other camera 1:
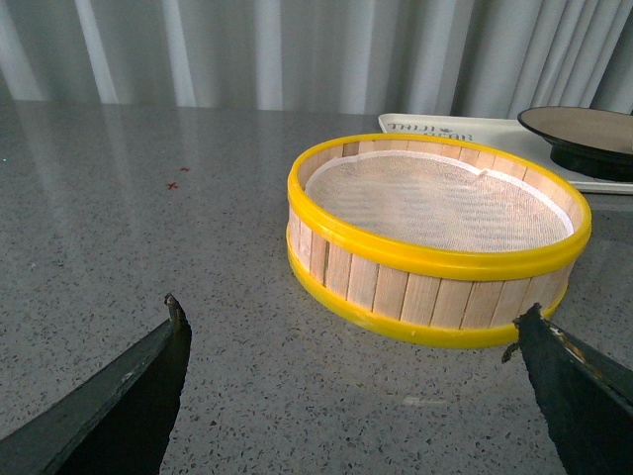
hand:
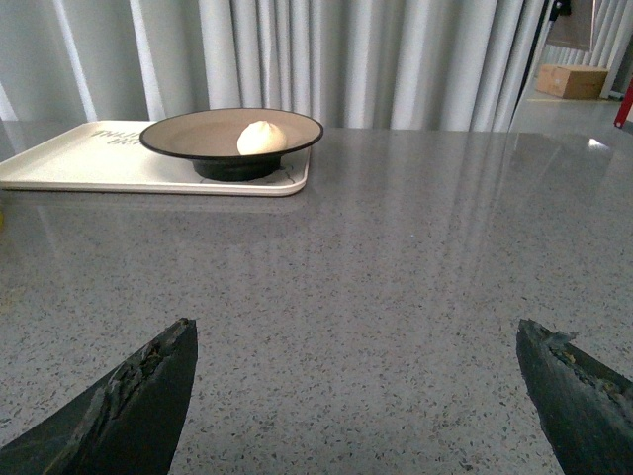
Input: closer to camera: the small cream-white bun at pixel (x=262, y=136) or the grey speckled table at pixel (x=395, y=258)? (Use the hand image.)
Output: Of the small cream-white bun at pixel (x=262, y=136) and the grey speckled table at pixel (x=395, y=258), nearest the camera position is the grey speckled table.
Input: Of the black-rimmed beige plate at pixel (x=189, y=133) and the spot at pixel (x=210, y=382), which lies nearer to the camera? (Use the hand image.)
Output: The nearer to the camera, of the black-rimmed beige plate at pixel (x=189, y=133) and the spot at pixel (x=210, y=382), is the spot at pixel (x=210, y=382).
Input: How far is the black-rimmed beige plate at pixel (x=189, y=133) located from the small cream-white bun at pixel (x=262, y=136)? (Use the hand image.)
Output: The real-world distance between the black-rimmed beige plate at pixel (x=189, y=133) and the small cream-white bun at pixel (x=262, y=136) is approximately 155 mm.
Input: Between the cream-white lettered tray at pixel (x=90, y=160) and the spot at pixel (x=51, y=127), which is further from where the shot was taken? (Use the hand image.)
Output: Looking at the spot at pixel (x=51, y=127) and the cream-white lettered tray at pixel (x=90, y=160), the one further back is the spot at pixel (x=51, y=127).
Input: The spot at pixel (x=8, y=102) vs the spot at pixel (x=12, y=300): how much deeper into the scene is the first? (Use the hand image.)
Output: Behind the spot at pixel (x=12, y=300), at a greater camera distance, sits the spot at pixel (x=8, y=102), by 436 mm.
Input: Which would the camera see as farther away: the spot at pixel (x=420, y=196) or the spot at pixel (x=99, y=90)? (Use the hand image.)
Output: Depth comparison of the spot at pixel (x=420, y=196) and the spot at pixel (x=99, y=90): the farther is the spot at pixel (x=99, y=90).
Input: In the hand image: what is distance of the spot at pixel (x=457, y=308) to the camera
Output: Relative to the camera, the spot at pixel (x=457, y=308) sits at a depth of 286 mm.
